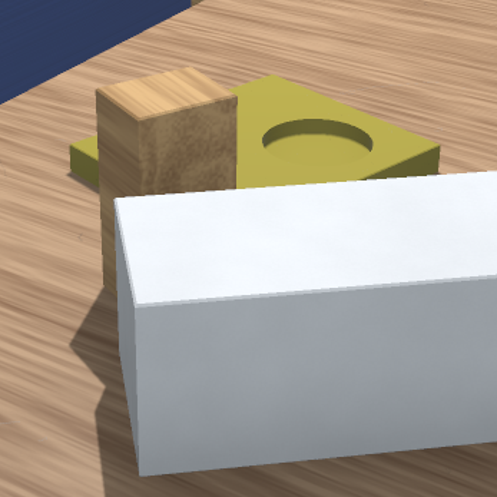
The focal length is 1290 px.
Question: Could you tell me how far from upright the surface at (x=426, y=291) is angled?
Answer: 1°

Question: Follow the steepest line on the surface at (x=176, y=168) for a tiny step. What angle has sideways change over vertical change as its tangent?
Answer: 0°

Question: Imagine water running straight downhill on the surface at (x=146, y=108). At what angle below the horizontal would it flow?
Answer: 1°

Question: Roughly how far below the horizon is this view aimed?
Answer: 30°

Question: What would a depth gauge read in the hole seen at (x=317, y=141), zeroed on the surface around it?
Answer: 0.3 inches

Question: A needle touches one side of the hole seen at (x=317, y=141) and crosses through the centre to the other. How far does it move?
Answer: 2.1 inches

